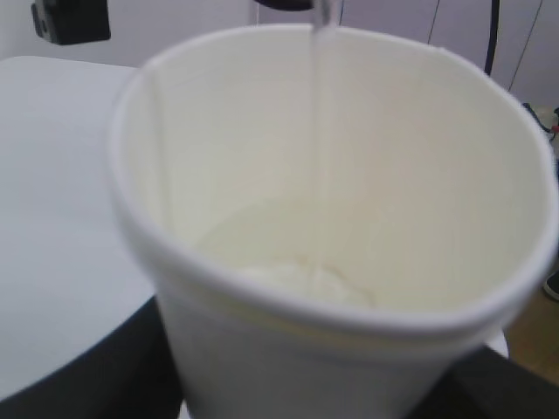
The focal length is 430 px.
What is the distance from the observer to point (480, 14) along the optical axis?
5.227 ft

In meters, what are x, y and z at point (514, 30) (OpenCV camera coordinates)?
(0.911, -0.643, 1.685)

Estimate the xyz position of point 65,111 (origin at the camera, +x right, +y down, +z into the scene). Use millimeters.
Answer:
(-234, -92, 476)

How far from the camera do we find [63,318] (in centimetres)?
24.7

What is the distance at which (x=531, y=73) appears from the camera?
1.774 m

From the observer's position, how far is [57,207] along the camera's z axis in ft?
1.091

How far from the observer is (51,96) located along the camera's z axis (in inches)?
19.90

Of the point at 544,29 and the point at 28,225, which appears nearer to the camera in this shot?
the point at 28,225

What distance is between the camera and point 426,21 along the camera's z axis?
164.3 centimetres

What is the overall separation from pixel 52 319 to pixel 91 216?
0.099 meters

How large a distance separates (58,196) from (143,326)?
0.966 feet

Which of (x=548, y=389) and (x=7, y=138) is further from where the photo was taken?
(x=7, y=138)

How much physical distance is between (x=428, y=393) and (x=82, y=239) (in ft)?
0.922

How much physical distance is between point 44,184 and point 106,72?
281 mm

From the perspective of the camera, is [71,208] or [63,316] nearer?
[63,316]

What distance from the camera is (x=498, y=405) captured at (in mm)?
63

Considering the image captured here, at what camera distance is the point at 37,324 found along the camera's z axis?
9.46 inches
